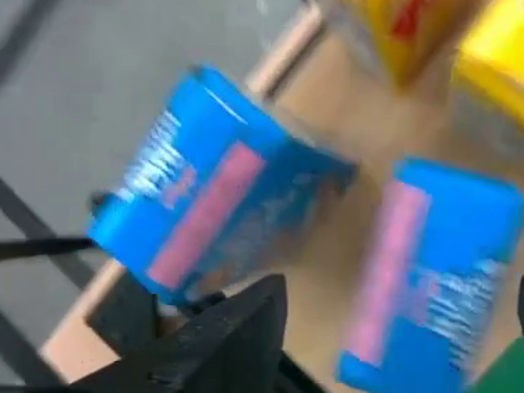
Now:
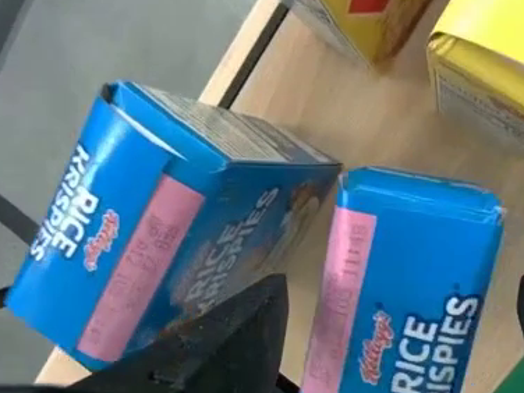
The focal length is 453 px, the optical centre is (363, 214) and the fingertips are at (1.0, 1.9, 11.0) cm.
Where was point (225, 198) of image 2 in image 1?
[278, 169]
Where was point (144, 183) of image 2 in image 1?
[219, 145]
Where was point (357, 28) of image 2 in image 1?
[390, 50]
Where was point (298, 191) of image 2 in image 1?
[325, 181]
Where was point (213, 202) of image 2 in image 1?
[271, 170]
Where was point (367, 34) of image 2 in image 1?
[397, 57]
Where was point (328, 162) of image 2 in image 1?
[349, 162]
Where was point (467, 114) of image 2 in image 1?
[474, 126]
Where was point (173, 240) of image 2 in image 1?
[236, 194]
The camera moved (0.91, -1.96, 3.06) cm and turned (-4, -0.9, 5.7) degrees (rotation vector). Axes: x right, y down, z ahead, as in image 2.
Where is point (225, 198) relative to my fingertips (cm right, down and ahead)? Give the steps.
Same point in image 1: (278, 169)
Lens distortion: small
Corrected for the turn = (278, 169) rotated by (4, 0.9, -5.7) degrees = (279, 145)
Disparity in x = 279 - 225 = 54 px
Pixels from centre = 279 - 363 = -84 px
Depth = (focal length * move right - pixels from centre * move ahead) / disparity = (453 * 0.91 - (-84) * 3.06) / 54 = (412.23 - (-257.04)) / 54 = 669.27 / 54 = 12.4 cm
Right of the camera = (x - centre x) * depth / focal length = (225 - 363) * 12.4 / 453 = -3.8 cm
Down from the camera = (y - centre y) * depth / focal length = (198 - 214) * 12.4 / 453 = -0.4 cm
From the fingertips = (right, down, depth) - fingertips = (-3.8, -0.4, 12.4) - (1.0, 1.9, 11.0) = (-4.8, -2.3, 1.4) cm
Between the fingers? no
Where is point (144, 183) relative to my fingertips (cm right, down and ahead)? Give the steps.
Same point in image 1: (219, 145)
Lens distortion: small
Corrected for the turn = (219, 145) rotated by (4, 0.9, -5.7) degrees = (217, 127)
Disparity in x = 217 - 144 = 73 px
Pixels from centre = 217 - 363 = -146 px
Depth = (focal length * move right - pixels from centre * move ahead) / disparity = (453 * 0.91 - (-146) * 3.06) / 73 = (412.23 - (-446.76)) / 73 = 858.99 / 73 = 11.8 cm
Right of the camera = (x - centre x) * depth / focal length = (144 - 363) * 11.8 / 453 = -5.7 cm
Down from the camera = (y - centre y) * depth / focal length = (183 - 214) * 11.8 / 453 = -0.8 cm
From the fingertips = (right, down, depth) - fingertips = (-5.7, -0.8, 11.8) - (1.0, 1.9, 11.0) = (-6.7, -2.7, 0.8) cm
Between the fingers? no
